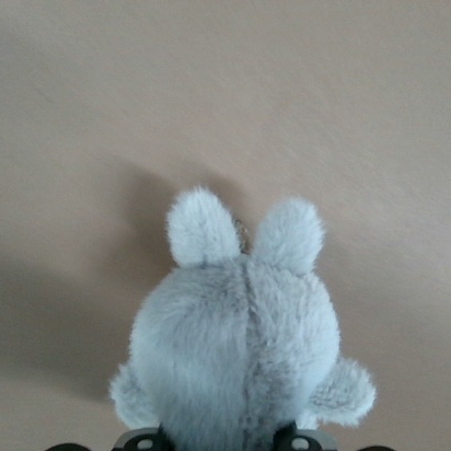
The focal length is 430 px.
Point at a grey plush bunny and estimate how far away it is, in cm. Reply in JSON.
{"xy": [241, 349], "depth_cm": 11.4}
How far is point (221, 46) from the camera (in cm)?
16.1
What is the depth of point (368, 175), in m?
0.193
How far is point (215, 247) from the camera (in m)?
0.129
